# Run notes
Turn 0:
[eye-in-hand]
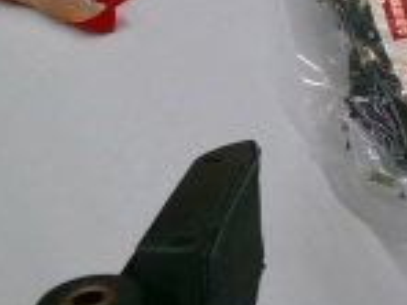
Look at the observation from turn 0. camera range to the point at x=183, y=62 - 29.9 centimeters
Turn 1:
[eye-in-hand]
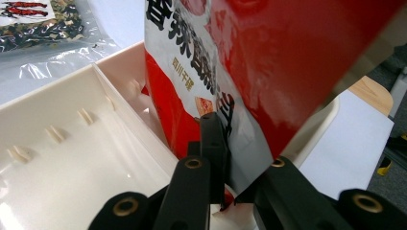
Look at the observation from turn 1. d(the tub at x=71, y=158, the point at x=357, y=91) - 34.3 centimeters
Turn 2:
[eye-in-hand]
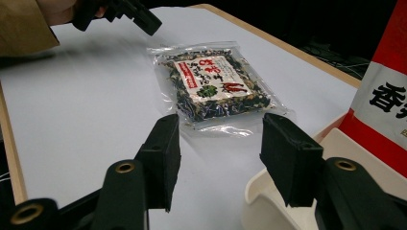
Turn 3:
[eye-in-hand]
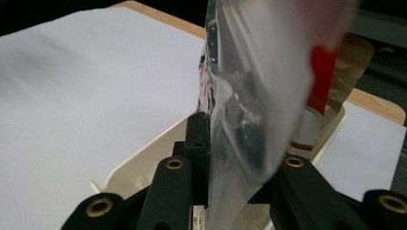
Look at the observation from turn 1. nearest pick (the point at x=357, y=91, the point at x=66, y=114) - the point at x=66, y=114
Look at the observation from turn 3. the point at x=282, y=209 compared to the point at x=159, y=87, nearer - the point at x=282, y=209
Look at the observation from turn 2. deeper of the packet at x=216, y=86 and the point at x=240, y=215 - the packet at x=216, y=86
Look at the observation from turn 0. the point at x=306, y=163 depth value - 25.1 centimeters
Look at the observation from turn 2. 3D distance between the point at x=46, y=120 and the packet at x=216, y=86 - 24.8 centimeters
